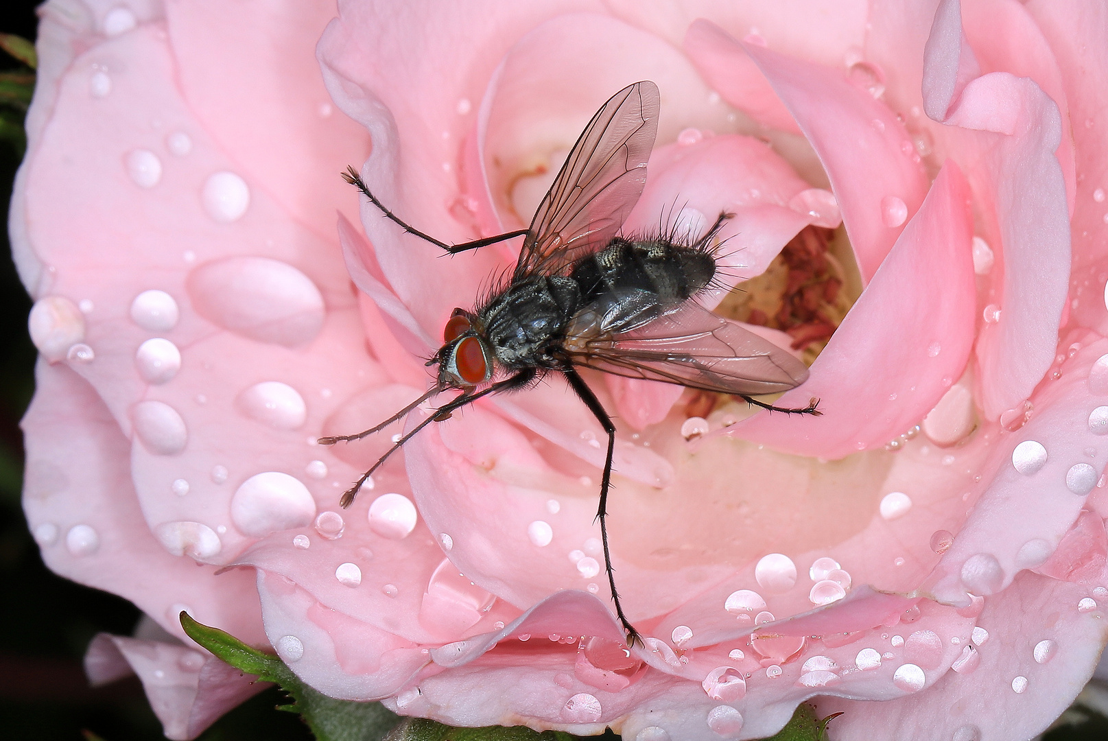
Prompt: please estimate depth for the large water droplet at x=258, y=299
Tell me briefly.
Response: I'd estimate 4.8 centimeters.

